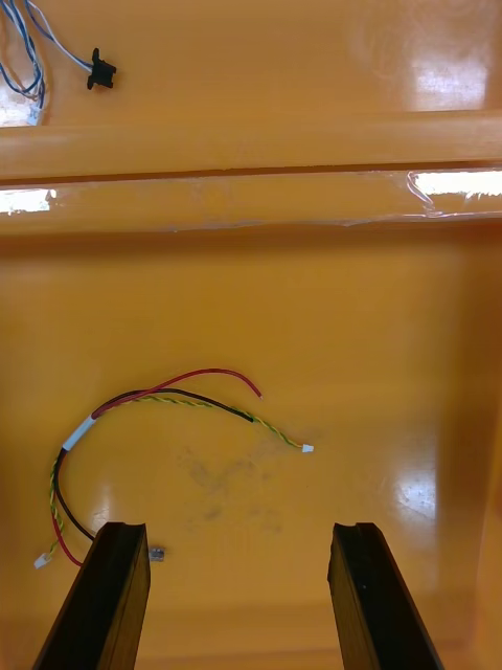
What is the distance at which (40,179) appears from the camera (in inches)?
5.08

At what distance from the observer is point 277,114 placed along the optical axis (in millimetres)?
184

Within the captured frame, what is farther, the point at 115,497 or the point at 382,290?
the point at 115,497

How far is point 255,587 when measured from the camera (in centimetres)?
25.3

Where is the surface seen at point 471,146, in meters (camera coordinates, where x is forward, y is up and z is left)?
(0.131, 0.060, -0.073)

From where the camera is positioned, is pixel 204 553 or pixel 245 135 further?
pixel 204 553

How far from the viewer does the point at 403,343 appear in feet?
0.704

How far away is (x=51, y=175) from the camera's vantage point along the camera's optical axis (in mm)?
129

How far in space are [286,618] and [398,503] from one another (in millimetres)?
106

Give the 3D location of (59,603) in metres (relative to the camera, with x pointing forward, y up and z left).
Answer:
(0.251, -0.165, 0.113)

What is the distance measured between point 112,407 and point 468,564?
0.237m

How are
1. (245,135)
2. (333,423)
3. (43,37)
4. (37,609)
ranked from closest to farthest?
1. (245,135)
2. (43,37)
3. (333,423)
4. (37,609)

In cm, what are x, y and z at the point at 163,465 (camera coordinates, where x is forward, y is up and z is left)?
(22.8, -7.2, 4.3)

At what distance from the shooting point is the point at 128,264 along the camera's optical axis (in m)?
0.198

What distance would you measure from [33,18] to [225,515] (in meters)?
0.258

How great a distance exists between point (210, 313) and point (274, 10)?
13.4 centimetres

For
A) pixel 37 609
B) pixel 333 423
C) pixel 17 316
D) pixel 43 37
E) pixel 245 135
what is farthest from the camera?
pixel 37 609

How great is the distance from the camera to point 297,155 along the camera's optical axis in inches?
5.11

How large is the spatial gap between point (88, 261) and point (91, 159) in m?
0.077

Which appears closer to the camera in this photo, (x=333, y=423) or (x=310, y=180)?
(x=310, y=180)

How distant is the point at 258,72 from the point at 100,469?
0.698ft

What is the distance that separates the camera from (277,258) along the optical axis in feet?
0.657

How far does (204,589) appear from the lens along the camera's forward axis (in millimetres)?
252
